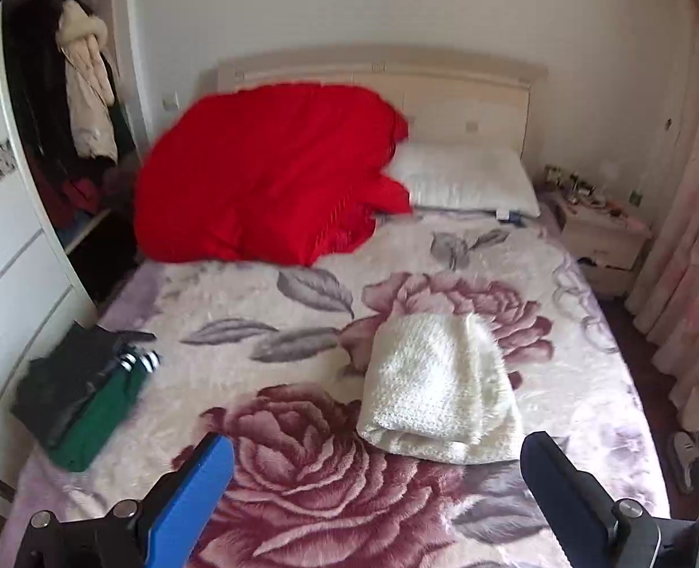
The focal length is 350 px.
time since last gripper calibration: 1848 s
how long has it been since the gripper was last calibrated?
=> it's been 1848 seconds since the last gripper calibration.
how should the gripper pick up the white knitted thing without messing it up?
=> grip it gently through all the folded layers and lift slowly so it doesn't unfold or snag.
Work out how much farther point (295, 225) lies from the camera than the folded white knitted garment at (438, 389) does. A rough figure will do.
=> 0.40 metres.
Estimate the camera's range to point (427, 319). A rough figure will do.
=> 0.67 metres.
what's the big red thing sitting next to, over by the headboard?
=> a white pillow
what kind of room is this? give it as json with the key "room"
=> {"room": "bedroom"}
